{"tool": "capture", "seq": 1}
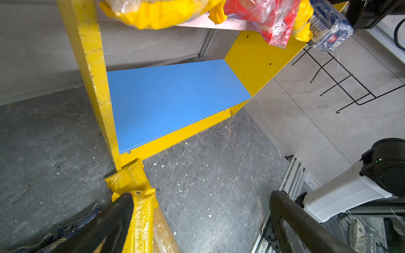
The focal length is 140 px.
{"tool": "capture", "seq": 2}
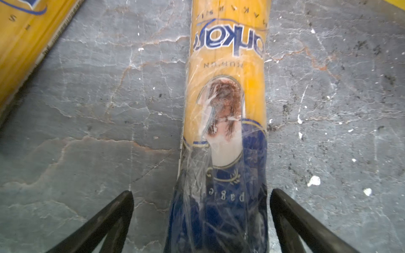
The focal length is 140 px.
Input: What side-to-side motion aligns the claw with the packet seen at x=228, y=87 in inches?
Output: Right: 0.7 inches
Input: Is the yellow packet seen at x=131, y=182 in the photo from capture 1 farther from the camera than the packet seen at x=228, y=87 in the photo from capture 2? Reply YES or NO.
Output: YES
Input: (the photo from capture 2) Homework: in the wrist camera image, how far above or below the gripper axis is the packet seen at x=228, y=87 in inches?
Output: Up: 2.5 inches
